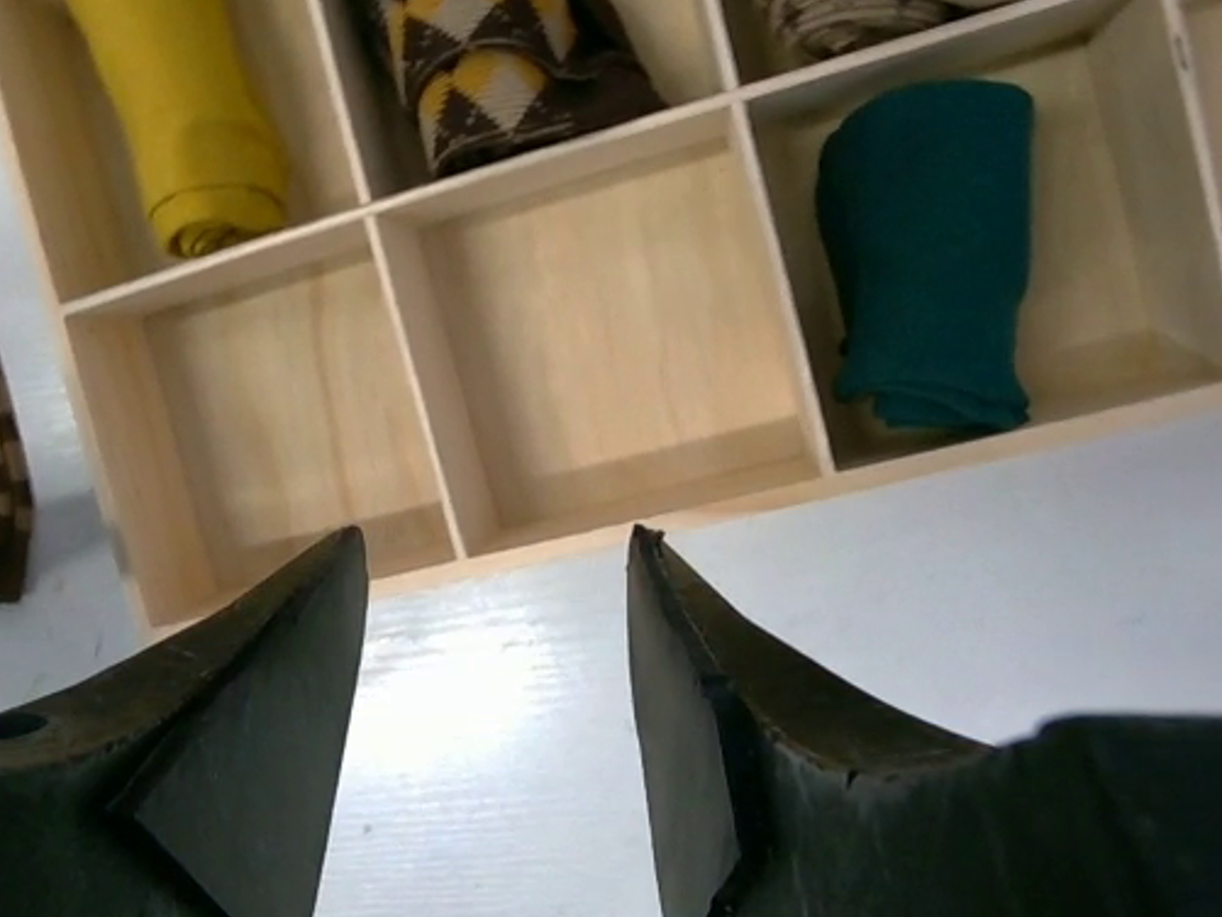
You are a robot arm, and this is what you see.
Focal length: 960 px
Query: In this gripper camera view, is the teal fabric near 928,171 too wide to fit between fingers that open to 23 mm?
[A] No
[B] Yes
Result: [B]
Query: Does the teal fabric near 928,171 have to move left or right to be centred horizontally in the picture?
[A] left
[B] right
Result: [A]
